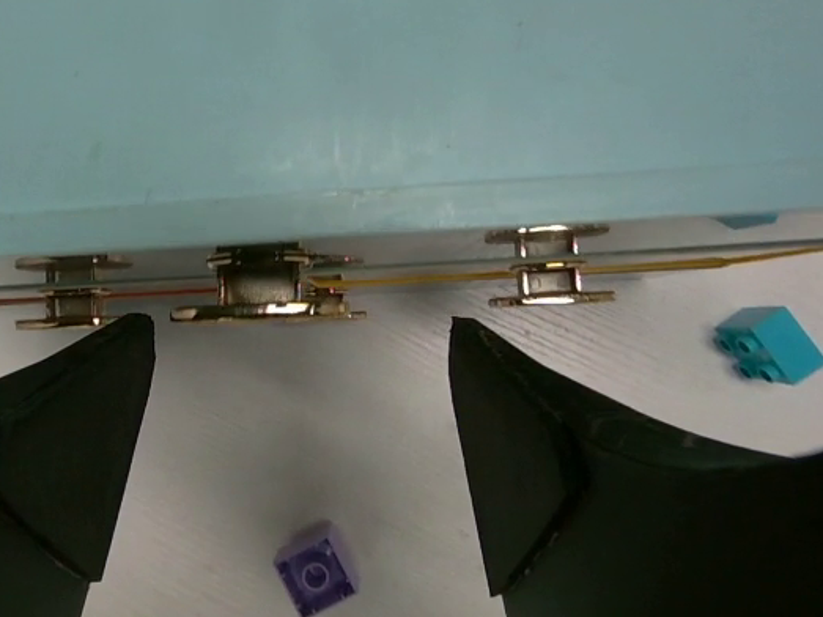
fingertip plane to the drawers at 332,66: 0.4 inches
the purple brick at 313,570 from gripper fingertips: 8.2 inches
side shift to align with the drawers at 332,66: right: 0.3 inches
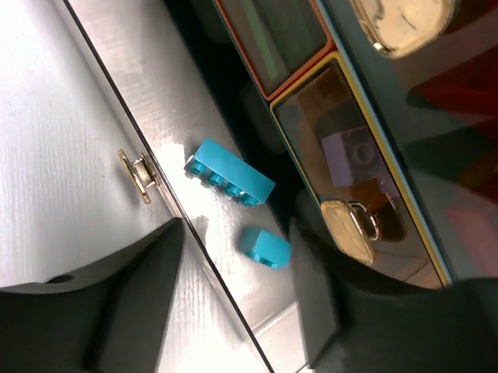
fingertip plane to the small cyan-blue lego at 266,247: 1.6 inches
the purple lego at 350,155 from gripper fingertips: 2.5 inches
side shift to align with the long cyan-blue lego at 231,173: left: 0.3 inches
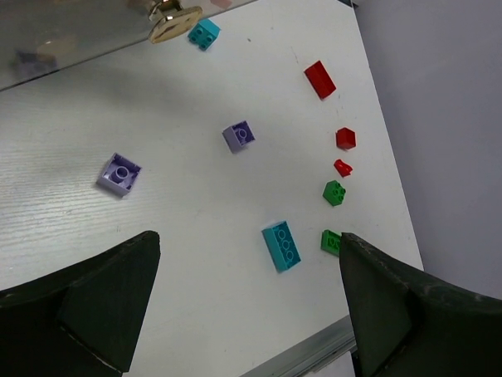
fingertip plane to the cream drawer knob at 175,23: 5.2 inches
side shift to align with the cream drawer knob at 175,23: left: 1.9 inches
